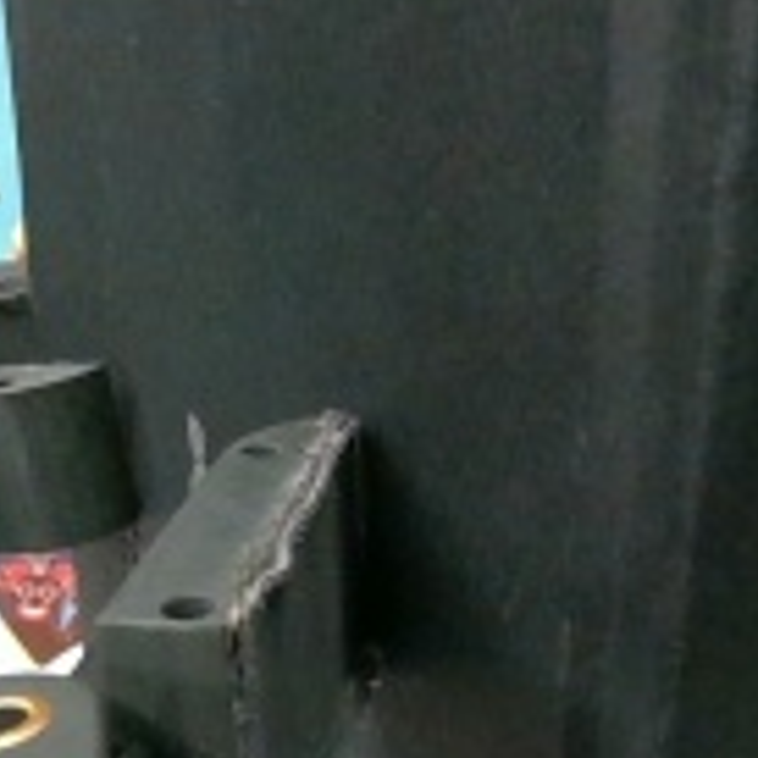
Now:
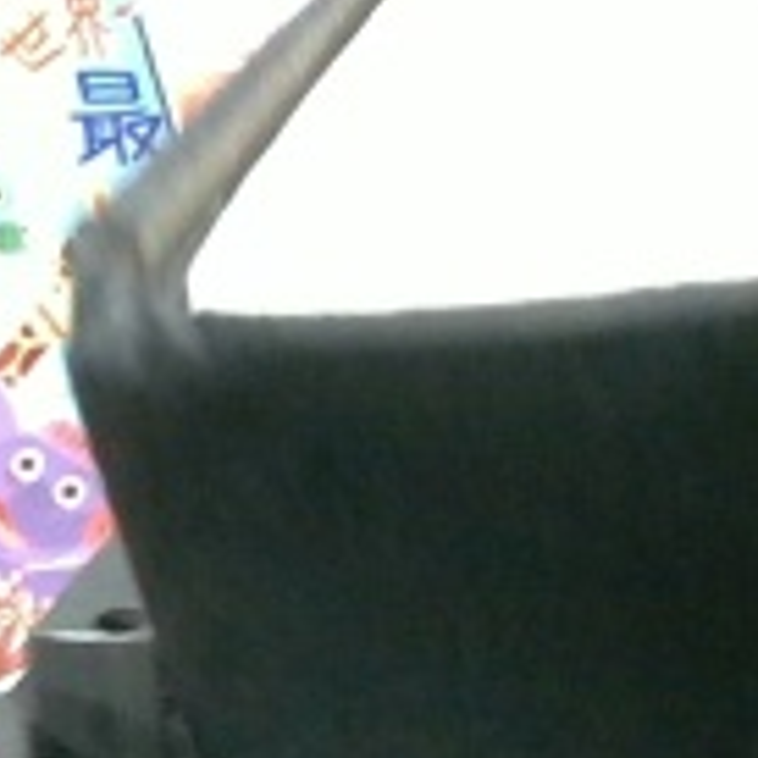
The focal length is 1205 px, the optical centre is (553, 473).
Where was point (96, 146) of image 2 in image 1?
hidden
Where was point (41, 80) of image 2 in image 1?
out of view
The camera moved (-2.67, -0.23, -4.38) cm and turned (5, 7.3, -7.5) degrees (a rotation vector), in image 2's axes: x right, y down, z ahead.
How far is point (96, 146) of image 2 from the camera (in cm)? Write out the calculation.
Match in image 1: hidden, so can't triangulate
Estimated depth ≈ 35.3 cm
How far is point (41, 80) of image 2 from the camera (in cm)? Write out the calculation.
Match in image 1: out of view, so can't triangulate
Estimated depth ≈ 34.0 cm
